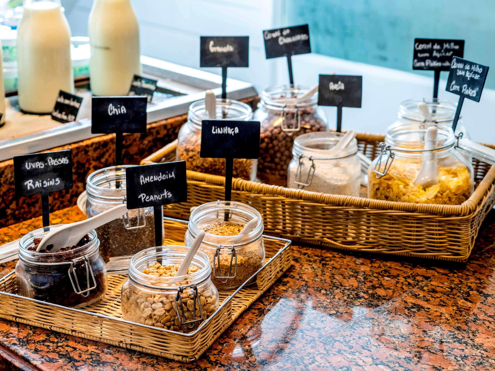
Prompt: Confirm or deny: the black metal label stake at (230, 144) is wider than 17 cm.
Response: No

Prompt: Where along the depth axis is the black metal label stake at (230, 144), counting from the camera (cm)? Digits only.
Response: 107.0

Prompt: Determine the distance from the white plastic spoon at (78, 229) to the jar of chia seeds at (123, 226). Use cm. Digits only.
Response: 9.0

Prompt: distance camera the white plastic spoon at (78, 229)
Use cm. Digits only.
Response: 96.3

